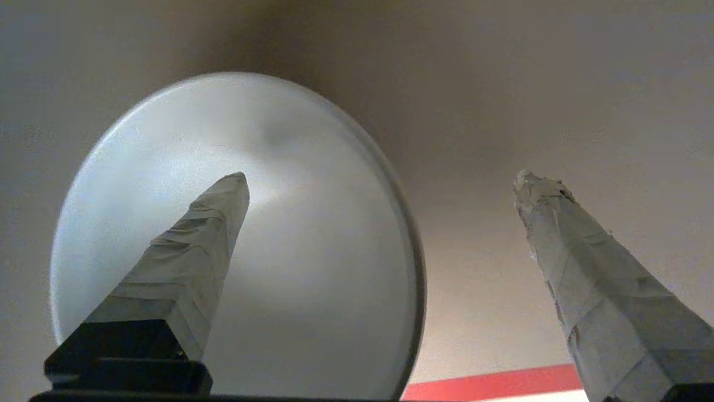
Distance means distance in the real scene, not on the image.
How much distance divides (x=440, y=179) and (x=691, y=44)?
0.104 metres

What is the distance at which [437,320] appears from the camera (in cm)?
15.3

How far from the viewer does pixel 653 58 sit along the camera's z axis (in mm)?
140

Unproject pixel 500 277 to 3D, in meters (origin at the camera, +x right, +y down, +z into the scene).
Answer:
(0.058, 0.031, 0.149)

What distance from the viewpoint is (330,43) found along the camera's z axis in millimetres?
175

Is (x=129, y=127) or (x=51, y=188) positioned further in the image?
(x=51, y=188)

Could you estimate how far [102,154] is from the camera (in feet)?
0.404

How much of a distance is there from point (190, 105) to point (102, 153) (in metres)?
0.034

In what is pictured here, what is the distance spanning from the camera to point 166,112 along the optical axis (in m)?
0.123

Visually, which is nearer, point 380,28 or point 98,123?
point 380,28

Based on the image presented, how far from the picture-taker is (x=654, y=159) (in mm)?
138

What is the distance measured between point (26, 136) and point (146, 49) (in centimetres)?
9.6

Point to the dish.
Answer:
(308, 238)

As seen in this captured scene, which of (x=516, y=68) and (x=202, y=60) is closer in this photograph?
(x=516, y=68)

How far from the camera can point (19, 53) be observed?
0.732ft

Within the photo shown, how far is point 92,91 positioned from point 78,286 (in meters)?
0.139

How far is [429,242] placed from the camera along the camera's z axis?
157 mm

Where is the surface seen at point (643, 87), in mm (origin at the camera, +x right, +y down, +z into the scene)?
(110, -43, 140)
